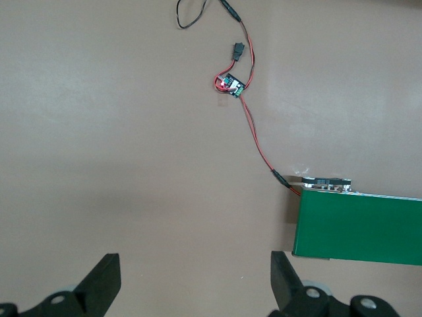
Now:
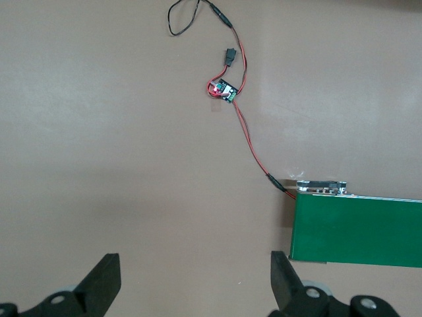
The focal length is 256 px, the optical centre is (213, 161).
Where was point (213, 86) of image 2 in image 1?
[221, 80]
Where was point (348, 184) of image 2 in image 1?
[353, 182]
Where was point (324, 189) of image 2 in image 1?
[328, 186]
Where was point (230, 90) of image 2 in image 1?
[237, 84]
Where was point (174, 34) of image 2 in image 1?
[182, 26]
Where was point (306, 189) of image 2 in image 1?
[312, 185]
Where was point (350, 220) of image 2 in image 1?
[354, 218]
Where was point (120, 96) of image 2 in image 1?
[126, 88]
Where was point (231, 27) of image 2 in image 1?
[240, 21]
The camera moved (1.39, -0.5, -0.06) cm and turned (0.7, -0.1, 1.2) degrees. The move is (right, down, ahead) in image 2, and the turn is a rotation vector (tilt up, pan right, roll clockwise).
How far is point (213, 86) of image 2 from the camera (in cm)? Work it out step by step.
In image 1: (221, 80)
Lens distortion: small
With the camera's turn undone = (221, 80) rotated by (-0.7, 0.1, -1.2) degrees = (220, 83)
Parallax in x = 220 − 213 = 7 px, too small to triangulate
Depth ≈ 57.9 cm
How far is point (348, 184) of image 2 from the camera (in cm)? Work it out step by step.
In image 1: (353, 182)
Lens distortion: small
With the camera's turn undone = (353, 182) rotated by (-0.7, 0.1, -1.2) degrees = (354, 182)
Parallax in x = 354 − 348 = 6 px, too small to triangulate
Depth ≈ 61.5 cm
